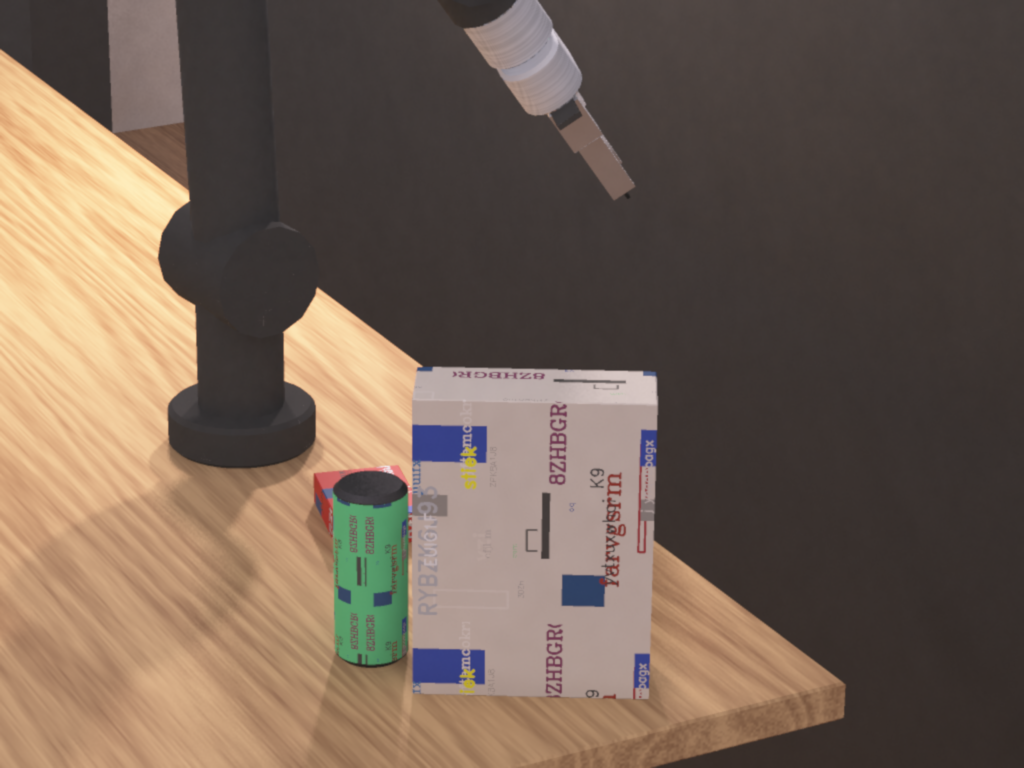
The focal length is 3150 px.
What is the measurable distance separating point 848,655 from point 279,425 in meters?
0.633

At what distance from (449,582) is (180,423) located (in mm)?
470

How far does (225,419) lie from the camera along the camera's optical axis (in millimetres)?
2571

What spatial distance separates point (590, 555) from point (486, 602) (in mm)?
81

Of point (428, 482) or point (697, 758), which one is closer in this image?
point (428, 482)

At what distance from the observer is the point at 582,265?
322.4 centimetres

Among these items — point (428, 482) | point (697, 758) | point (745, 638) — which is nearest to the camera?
point (428, 482)

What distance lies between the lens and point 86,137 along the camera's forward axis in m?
3.373

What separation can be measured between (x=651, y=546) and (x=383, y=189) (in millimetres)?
1529

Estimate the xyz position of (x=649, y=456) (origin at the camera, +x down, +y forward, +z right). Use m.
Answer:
(0.049, 2.132, 0.093)

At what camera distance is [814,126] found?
2787 mm

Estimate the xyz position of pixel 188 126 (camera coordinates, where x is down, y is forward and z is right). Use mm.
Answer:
(-204, 2492, -256)

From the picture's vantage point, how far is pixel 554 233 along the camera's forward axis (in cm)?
326.7

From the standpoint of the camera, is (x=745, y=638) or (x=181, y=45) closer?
(x=745, y=638)

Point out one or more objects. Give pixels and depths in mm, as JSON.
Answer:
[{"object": "box", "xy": [532, 532], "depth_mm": 2157}]

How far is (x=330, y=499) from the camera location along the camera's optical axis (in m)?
2.448

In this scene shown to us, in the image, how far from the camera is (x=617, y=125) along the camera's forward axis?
10.196 ft

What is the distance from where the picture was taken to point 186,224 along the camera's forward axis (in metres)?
2.550
